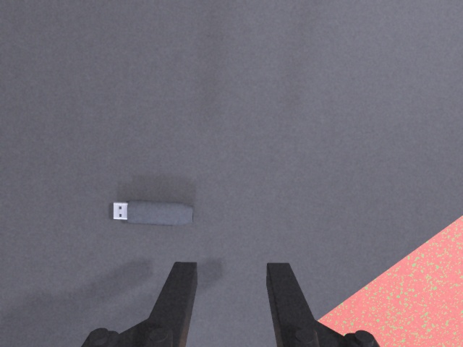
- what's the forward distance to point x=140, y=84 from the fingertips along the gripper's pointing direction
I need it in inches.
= 1.4
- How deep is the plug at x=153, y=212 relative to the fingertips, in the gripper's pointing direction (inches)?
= 1.0
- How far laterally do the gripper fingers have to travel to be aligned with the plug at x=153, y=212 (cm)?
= left by 3.5
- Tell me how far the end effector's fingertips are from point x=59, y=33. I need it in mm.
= 122
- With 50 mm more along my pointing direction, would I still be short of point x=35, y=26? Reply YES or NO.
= NO
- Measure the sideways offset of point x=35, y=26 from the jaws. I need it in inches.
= left by 3.2
